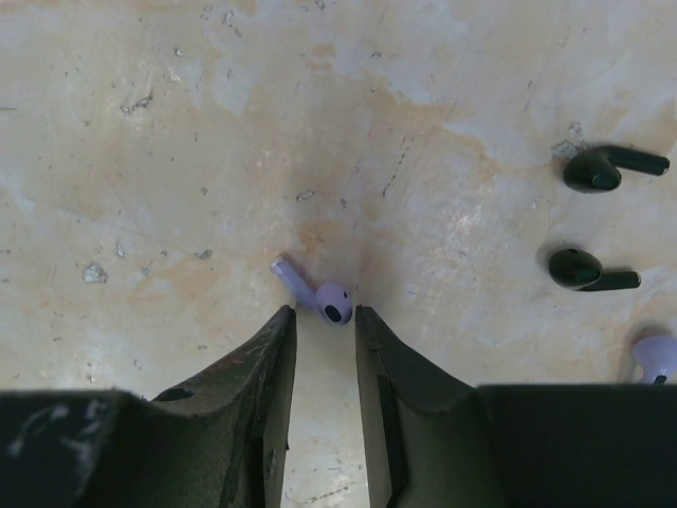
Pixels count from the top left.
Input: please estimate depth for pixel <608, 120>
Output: ~5.1 inches
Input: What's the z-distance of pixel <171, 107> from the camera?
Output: ~5.3 inches
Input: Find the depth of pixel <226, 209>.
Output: ~5.7 inches
